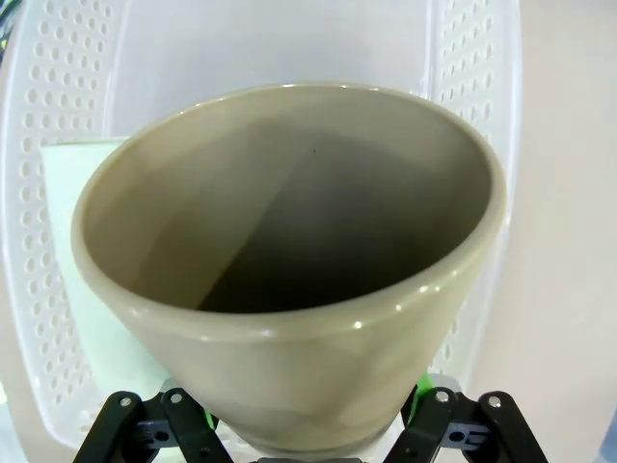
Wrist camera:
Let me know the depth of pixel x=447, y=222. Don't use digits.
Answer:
four inches
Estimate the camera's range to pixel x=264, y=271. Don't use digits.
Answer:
five inches
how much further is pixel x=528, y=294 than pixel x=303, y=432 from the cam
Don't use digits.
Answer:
five inches
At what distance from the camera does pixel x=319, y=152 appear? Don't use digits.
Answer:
four inches
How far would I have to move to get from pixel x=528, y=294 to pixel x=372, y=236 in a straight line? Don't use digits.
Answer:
six inches
